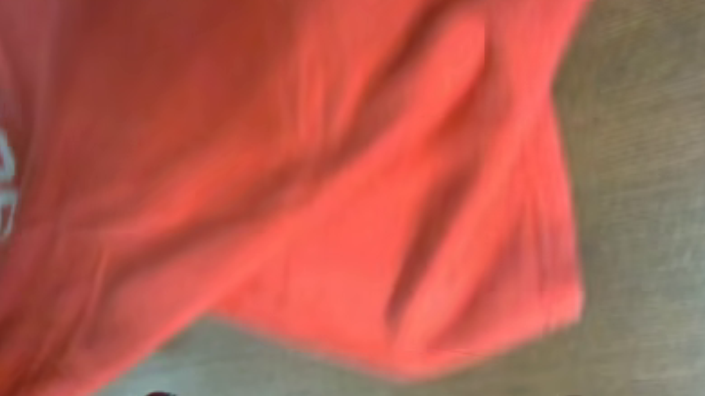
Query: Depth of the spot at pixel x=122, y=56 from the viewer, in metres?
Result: 0.30 metres.
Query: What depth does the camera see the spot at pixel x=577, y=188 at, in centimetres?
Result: 24 centimetres.
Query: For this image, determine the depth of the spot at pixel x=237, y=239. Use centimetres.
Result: 30 centimetres.
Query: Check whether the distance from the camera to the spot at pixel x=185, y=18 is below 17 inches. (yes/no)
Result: Yes.
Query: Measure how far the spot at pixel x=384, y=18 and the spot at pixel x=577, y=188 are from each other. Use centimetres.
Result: 11 centimetres.
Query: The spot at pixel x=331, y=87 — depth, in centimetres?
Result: 26 centimetres.
